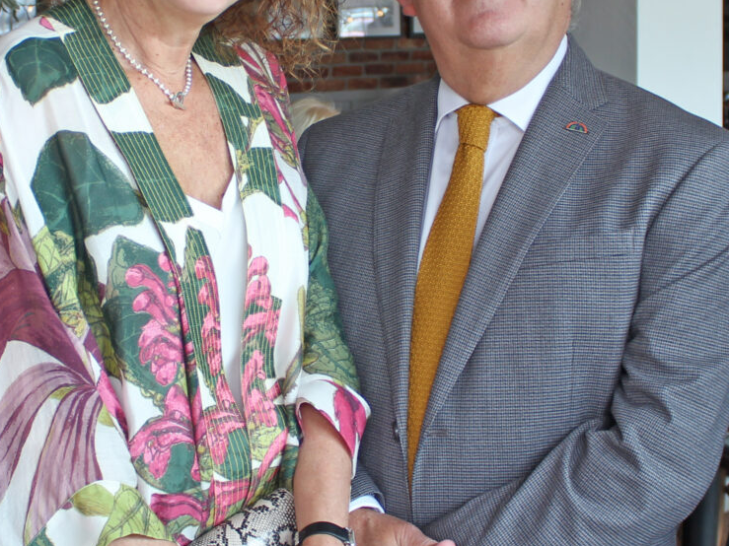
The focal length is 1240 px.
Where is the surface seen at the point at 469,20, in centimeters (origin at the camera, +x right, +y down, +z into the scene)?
(15, -35, 172)

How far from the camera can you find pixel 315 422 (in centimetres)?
162

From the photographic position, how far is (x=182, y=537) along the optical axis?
150 centimetres

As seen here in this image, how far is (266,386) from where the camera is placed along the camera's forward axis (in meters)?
1.58

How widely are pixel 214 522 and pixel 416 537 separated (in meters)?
0.28

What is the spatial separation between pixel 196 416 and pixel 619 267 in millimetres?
569

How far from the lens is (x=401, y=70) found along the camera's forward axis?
864 centimetres

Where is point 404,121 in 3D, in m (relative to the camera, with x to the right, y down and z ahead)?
(0.06, -0.23, 1.86)

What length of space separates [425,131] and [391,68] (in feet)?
22.5

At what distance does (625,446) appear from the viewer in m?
1.59

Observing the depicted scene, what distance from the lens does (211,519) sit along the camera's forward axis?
1.53 m

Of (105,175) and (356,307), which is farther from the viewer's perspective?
(356,307)

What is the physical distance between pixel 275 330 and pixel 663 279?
0.50 meters

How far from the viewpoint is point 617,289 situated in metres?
1.62

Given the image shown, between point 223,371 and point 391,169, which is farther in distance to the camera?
point 391,169

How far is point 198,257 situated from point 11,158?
9.9 inches

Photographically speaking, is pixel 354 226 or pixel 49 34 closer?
pixel 49 34

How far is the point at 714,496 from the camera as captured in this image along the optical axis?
3507 millimetres

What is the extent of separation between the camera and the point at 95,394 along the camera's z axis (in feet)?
4.62

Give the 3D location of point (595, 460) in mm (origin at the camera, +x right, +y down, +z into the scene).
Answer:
(285, 230, 1593)

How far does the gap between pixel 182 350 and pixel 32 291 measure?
0.19m
